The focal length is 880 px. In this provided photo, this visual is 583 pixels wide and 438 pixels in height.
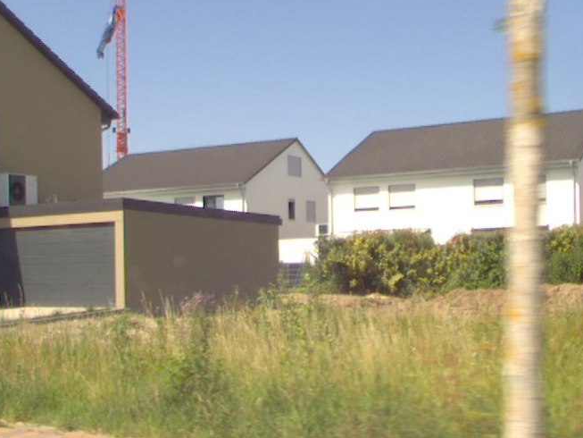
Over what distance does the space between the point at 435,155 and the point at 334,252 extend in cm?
1591

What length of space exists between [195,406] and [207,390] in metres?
0.16

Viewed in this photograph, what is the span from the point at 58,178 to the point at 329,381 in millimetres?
21291

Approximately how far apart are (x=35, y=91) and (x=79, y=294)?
24.5 ft

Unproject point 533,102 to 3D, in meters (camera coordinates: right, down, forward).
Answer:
(0.69, -0.32, 2.56)

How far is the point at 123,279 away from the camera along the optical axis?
2083 centimetres

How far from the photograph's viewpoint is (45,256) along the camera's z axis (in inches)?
875

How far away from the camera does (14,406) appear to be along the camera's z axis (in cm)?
811

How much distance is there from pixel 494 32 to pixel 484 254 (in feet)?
98.8

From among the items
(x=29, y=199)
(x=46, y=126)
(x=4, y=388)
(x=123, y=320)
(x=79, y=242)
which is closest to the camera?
(x=4, y=388)

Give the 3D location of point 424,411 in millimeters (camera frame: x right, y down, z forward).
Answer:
(1016, 1426, 6706)

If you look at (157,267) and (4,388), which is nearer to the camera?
(4,388)

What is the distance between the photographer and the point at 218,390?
7.56 meters

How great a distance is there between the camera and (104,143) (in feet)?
94.5

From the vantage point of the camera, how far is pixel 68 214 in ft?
71.4

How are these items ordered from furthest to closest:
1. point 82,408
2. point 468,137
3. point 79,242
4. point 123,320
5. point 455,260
1. point 468,137
2. point 455,260
3. point 79,242
4. point 123,320
5. point 82,408

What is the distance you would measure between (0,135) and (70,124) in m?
2.88

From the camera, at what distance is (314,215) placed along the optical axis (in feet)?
203

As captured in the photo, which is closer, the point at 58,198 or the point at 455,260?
the point at 58,198

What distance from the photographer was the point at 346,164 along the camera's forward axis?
169 feet

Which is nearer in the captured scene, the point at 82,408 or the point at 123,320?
the point at 82,408

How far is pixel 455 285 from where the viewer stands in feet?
104

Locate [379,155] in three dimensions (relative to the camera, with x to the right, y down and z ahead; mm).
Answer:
(5125, -3496, 51624)
